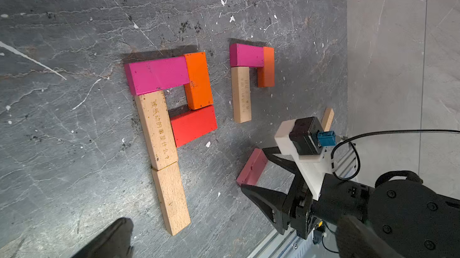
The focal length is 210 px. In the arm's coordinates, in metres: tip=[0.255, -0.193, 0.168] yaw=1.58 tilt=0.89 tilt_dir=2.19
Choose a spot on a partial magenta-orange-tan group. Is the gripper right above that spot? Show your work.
Partial magenta-orange-tan group: at (246, 55)
Going straight down, the gripper lands at: (122, 169)
Offset right in the image ≈ 0.156 m
Offset up in the image ≈ 0.125 m
Image right, in the arm's axes = (cos(yaw), sin(yaw)) = (cos(1.58), sin(1.58)) = (-0.009, 1.000)
Image up, in the arm's axes = (-sin(yaw), cos(yaw)) = (-1.000, -0.009)
Move = offset right · image right + offset up · image up = 0.156 · (-0.009, 1.000) + 0.125 · (-1.000, -0.009) = (-0.126, 0.155) m
New position = tip + move = (0.255, -0.193) + (-0.126, 0.155) = (0.129, -0.038) m
Distance to move = √((-0.126)² + 0.155²) = 0.200 m
Lined up (within 0.02 m)? 0.200 ≥ 0.02, so no
